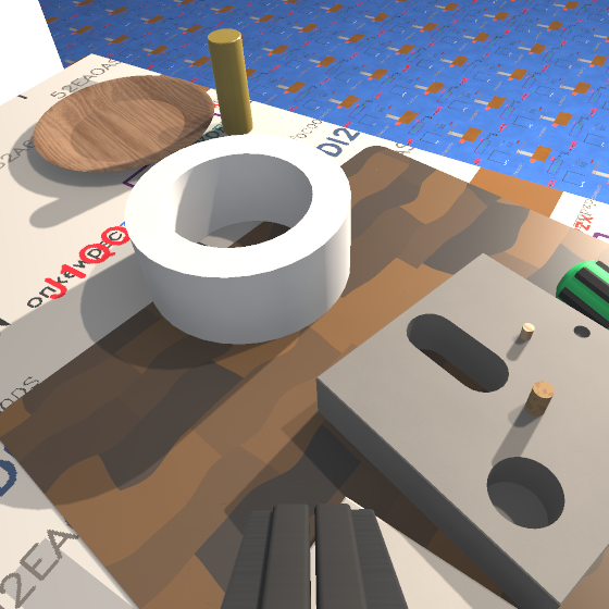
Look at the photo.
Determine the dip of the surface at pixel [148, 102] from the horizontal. 3 degrees
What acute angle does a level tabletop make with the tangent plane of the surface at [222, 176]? 90 degrees
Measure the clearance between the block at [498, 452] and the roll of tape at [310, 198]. 0.041 m
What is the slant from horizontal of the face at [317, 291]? 90 degrees
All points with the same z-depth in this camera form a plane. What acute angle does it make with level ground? 42 degrees
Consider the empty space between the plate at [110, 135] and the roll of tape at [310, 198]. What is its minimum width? 0.056 m
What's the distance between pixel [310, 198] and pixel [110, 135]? 0.199 m
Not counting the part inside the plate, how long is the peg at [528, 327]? 0.006 m
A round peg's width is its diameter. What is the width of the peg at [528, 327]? 0.005 m
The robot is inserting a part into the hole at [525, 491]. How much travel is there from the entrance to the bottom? 0.022 m
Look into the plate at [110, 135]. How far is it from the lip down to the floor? 0.008 m
